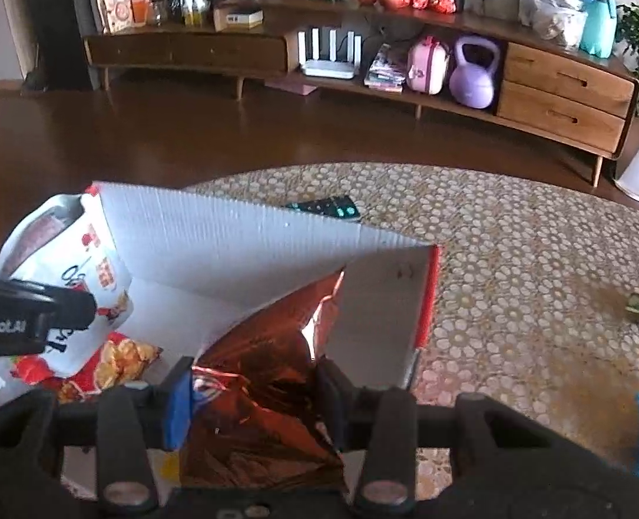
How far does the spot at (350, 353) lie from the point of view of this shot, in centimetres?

Around 34.4 cm

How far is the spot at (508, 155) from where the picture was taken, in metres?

Around 1.580 m

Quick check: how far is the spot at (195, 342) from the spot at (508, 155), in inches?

Around 61.9 in

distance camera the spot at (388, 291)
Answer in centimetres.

Around 31.7 cm

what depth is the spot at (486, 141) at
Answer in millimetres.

Around 1646 mm

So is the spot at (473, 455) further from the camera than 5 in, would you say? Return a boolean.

False

